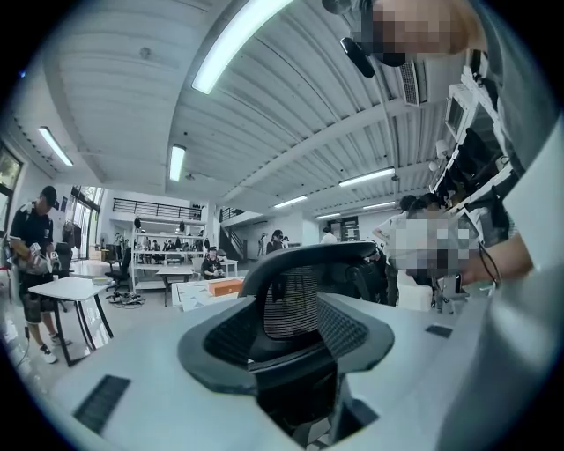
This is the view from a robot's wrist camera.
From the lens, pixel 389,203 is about 4.04m away.
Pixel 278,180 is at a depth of 3.33m.
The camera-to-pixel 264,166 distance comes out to 2.65m.
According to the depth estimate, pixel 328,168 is 2.81m from the camera.
